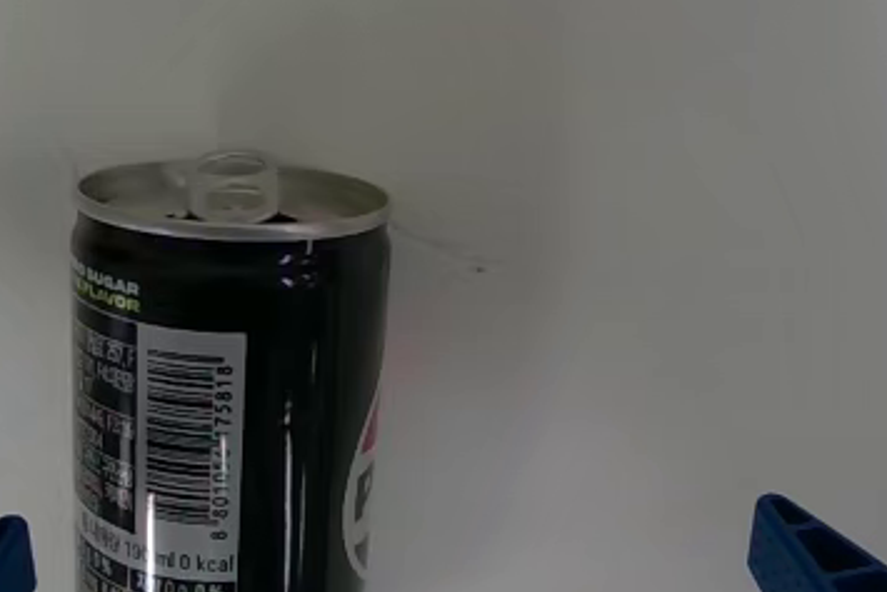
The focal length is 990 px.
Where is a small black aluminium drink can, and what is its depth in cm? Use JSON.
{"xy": [228, 358], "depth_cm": 14.0}
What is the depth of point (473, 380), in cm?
19.1
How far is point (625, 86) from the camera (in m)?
0.173
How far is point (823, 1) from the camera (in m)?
0.166
